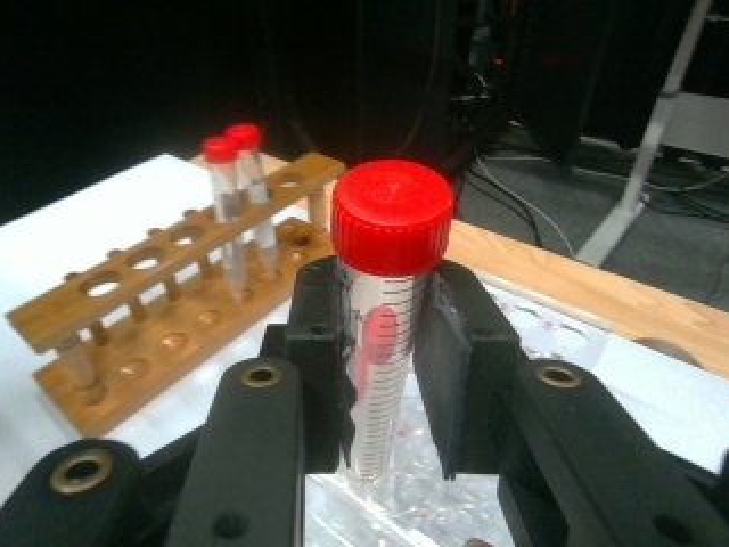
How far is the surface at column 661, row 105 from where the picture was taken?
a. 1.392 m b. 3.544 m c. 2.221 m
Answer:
a. 1.392 m
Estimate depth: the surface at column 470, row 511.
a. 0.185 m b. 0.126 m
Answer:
a. 0.185 m
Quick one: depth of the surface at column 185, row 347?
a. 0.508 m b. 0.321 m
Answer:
b. 0.321 m
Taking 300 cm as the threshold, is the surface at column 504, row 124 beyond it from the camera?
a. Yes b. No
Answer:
b. No
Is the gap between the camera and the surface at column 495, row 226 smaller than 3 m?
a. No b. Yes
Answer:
b. Yes
